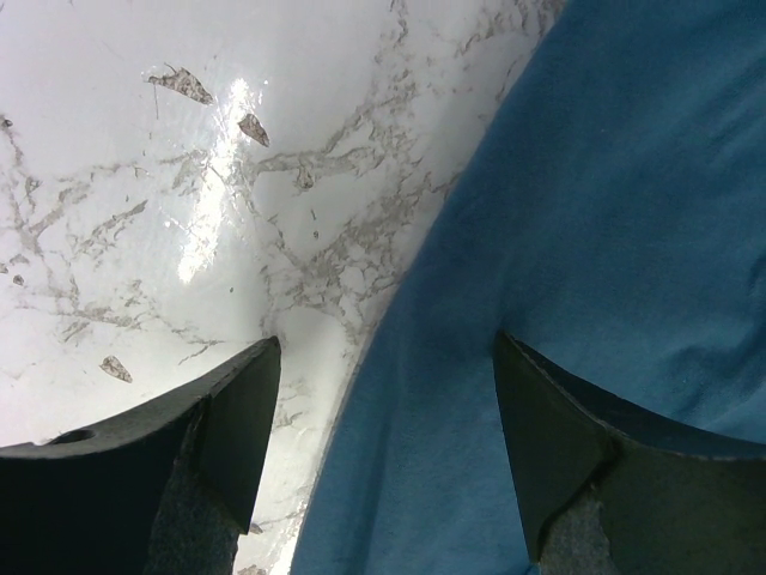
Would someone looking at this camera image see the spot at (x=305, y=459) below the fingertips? Yes
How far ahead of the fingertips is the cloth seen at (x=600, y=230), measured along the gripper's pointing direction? 1 in
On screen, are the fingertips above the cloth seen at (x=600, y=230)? No
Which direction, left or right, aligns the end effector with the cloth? Right
